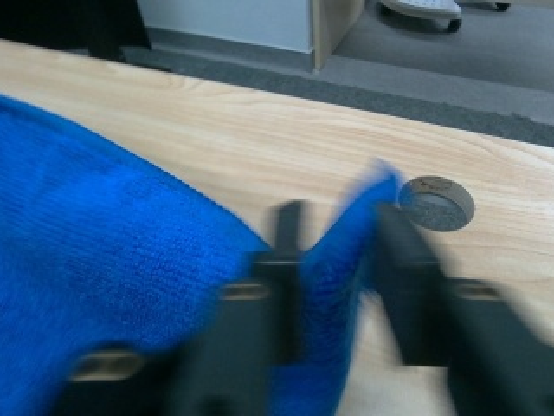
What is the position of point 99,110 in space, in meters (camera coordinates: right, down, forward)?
(-0.161, -0.089, 0.355)

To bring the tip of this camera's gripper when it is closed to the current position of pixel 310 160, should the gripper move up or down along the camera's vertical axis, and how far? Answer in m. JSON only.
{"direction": "up", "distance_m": 0.042}

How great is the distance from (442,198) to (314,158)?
0.097 metres

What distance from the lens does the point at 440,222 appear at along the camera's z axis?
0.235 m

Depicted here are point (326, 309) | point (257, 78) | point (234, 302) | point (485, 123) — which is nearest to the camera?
point (234, 302)

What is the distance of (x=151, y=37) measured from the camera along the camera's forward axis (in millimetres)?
1676

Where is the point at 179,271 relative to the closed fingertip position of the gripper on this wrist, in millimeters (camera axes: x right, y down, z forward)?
(-44, 11, -8)

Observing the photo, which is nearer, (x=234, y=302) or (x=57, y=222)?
(x=234, y=302)

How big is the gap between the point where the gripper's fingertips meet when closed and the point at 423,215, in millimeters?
151

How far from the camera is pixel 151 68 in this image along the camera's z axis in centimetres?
156.0

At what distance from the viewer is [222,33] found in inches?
60.14

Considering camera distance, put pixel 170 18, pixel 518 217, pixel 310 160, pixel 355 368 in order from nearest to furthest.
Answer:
pixel 355 368
pixel 518 217
pixel 310 160
pixel 170 18

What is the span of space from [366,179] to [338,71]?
1.275 m

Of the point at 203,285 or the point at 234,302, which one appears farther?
the point at 203,285

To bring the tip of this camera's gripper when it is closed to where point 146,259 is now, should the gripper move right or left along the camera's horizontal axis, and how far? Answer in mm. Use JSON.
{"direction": "left", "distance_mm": 53}

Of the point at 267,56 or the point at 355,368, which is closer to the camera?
the point at 355,368

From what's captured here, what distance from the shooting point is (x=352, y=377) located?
18.1cm

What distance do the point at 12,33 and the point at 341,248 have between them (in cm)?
162.2

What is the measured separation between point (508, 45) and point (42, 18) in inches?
68.83

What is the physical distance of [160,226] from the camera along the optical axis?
114mm

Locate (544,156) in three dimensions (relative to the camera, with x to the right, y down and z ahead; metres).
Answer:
(0.199, -0.038, 0.263)

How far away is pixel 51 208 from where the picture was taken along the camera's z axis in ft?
0.394

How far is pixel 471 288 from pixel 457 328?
11 millimetres

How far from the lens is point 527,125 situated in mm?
1126

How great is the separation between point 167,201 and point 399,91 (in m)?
1.339

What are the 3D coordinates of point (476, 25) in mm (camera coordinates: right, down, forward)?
(876, -800, 1573)

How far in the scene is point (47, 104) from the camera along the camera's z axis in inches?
14.51
